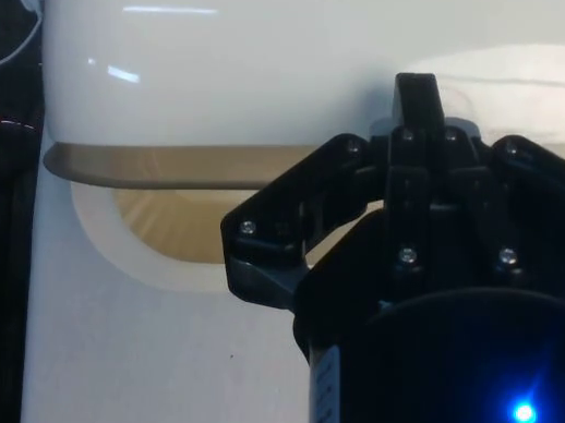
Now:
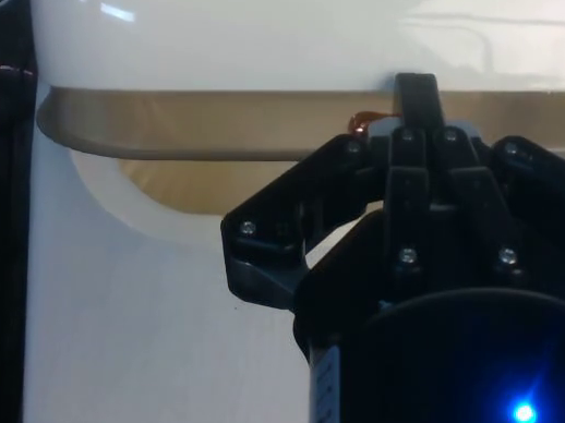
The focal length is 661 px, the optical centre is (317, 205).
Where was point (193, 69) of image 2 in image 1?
[193, 123]
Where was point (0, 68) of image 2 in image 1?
[1, 122]
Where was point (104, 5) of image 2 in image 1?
[111, 68]
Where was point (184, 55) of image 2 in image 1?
[185, 110]
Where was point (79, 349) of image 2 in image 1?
[75, 398]
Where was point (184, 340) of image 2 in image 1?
[180, 388]
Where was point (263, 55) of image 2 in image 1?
[258, 110]
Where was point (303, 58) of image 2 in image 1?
[295, 113]
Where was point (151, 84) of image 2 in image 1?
[153, 137]
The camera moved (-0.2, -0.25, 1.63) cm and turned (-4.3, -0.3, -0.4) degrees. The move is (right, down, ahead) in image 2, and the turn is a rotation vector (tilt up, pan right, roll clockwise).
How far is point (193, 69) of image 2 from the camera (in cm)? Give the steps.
Match in image 1: (193, 123)
Lens distortion: small
Without the rotation = (193, 123) rotated by (4.3, 0.3, 0.4) degrees = (196, 71)
Shift in x = 196 - 193 = 3 px, too small to triangulate
Estimated depth: about 26.1 cm
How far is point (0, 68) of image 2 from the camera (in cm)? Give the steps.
Match in image 1: (1, 122)
Lens distortion: small
Without the rotation = (1, 122) rotated by (4.3, 0.3, 0.4) degrees = (2, 69)
Shift in x = 2 - 0 = 2 px, too small to triangulate
Estimated depth: about 127.8 cm
